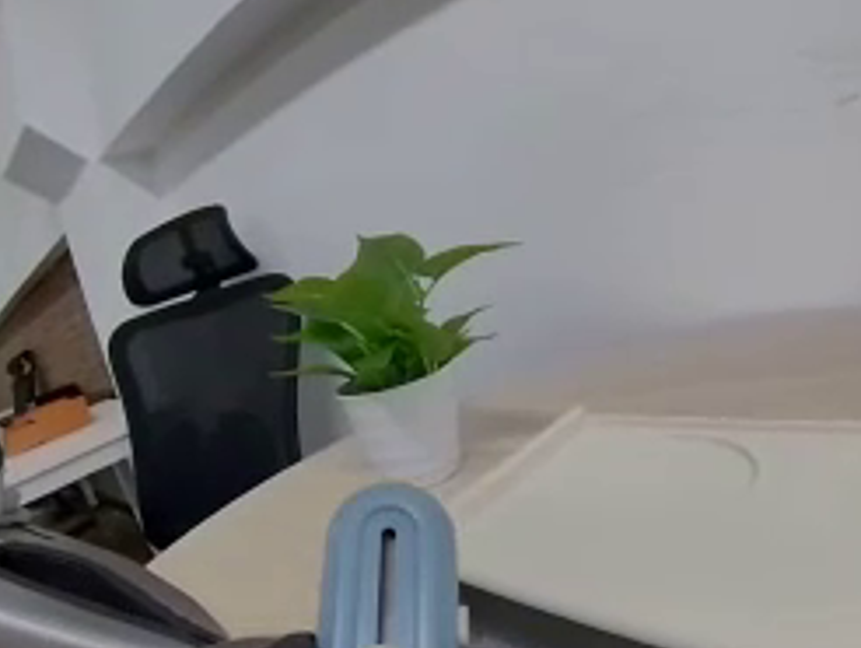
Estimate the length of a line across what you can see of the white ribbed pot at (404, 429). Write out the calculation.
Actual span ≈ 8.4 cm
Opposite edges: (363, 447), (457, 422)
Span in the image = sqrt((457 - 363)^2 + (447 - 422)^2) = 97 px
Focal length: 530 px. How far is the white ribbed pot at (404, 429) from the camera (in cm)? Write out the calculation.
Distance from the camera = focal length * actual span / span in the image = 530 * 8.4 / 97 = 45.9 cm
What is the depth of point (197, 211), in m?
1.146
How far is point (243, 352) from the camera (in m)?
1.130
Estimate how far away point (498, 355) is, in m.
0.951
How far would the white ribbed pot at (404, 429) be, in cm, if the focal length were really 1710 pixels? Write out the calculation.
Distance from the camera = focal length * actual span / span in the image = 1710 * 8.4 / 97 = 148.1 cm
